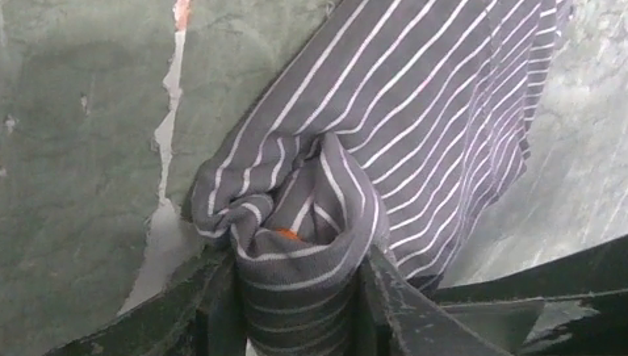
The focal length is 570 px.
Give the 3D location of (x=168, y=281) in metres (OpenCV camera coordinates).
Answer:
(-0.036, 0.026, 0.141)

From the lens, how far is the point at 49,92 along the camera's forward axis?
0.345ft

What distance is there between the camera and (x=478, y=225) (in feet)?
0.791

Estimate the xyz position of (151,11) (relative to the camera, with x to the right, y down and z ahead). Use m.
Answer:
(-0.032, -0.033, 0.112)

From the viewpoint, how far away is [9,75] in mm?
100

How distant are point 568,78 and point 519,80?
0.067 meters

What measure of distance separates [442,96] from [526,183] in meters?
0.117

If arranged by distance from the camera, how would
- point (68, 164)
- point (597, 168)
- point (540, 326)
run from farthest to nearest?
point (597, 168) > point (540, 326) > point (68, 164)

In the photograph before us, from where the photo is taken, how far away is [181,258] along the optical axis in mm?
141

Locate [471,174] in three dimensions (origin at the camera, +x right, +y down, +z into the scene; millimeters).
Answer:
(52, -1, 188)

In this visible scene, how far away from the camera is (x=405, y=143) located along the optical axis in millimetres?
158

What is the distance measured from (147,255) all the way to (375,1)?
0.273ft

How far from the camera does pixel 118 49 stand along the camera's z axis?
0.363 ft

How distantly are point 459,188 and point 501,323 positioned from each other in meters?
0.044

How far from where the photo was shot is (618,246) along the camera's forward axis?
160mm

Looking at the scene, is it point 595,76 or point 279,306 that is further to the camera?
point 595,76

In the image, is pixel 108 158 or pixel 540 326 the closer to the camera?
pixel 108 158

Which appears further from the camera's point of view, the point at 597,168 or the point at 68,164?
the point at 597,168

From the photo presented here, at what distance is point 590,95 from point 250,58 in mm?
200

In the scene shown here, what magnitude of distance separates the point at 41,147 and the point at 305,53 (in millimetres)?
64

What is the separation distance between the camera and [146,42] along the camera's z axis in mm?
114

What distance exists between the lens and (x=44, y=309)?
12.1 centimetres

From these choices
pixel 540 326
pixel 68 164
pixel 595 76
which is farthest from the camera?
pixel 595 76
